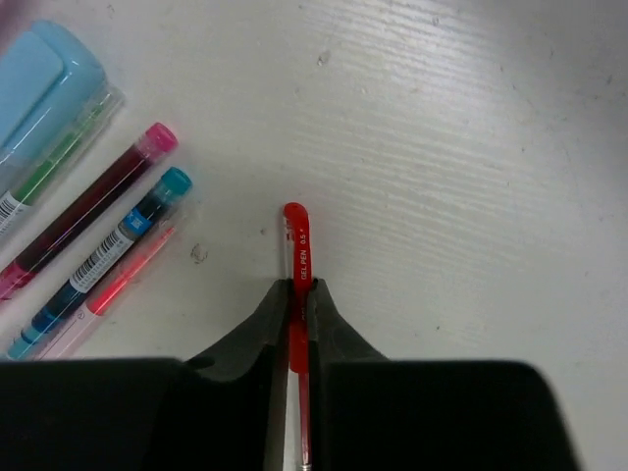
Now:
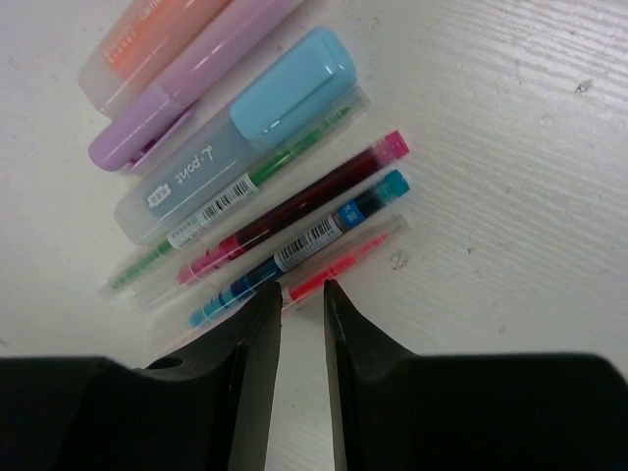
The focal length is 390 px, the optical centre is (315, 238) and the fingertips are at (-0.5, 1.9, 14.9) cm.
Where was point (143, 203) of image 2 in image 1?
out of view
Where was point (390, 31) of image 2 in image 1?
[127, 19]
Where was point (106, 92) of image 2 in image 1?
out of view
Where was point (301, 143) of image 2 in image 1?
[60, 150]
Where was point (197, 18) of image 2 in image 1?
out of view
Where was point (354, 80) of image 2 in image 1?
[102, 76]
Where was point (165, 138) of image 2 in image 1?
out of view
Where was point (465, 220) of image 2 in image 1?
[251, 203]
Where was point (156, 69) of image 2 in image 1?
out of view
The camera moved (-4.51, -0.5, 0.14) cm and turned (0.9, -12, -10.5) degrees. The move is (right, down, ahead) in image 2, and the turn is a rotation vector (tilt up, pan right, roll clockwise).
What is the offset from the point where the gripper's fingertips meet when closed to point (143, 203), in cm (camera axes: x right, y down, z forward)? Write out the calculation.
Match in image 1: out of view, so can't triangulate
Estimated depth ≈ 15.8 cm
Right of the camera = (x - centre x) * depth / focal length = (143 - 315) * 15.8 / 390 = -7.0 cm
Down from the camera = (y - centre y) * depth / focal length = (203 - 238) * 15.8 / 390 = -1.4 cm
Offset = (right, down, depth) - fingertips = (-7.0, -1.4, 15.8) - (-0.5, 1.9, 14.9) = (-6.5, -3.3, 0.9) cm
Between the fingers? no
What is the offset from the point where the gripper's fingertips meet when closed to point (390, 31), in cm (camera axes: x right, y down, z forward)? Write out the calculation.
Match in image 1: (127, 19)
Lens distortion: small
Without the rotation = (127, 19) rotated by (-0.9, 12, 10.5) degrees = (259, 19)
Shift in x = 259 - 390 = -131 px
Pixels from centre = 259 - 315 = -56 px
Depth = (focal length * move right - pixels from centre * move ahead) / shift = (390 * (-4.51) - (-56) * 0.14) / (-131) = (-1758.9 - (-7.84)) / (-131) = -1751.06 / (-131) = 13.4 cm
Right of the camera = (x - centre x) * depth / focal length = (390 - 315) * 13.4 / 390 = 2.6 cm
Down from the camera = (y - centre y) * depth / focal length = (31 - 238) * 13.4 / 390 = -7.1 cm
Offset = (right, down, depth) - fingertips = (2.6, -7.1, 13.4) - (-0.5, 1.9, 14.9) = (3.1, -9.0, -1.5) cm
Between the fingers? no
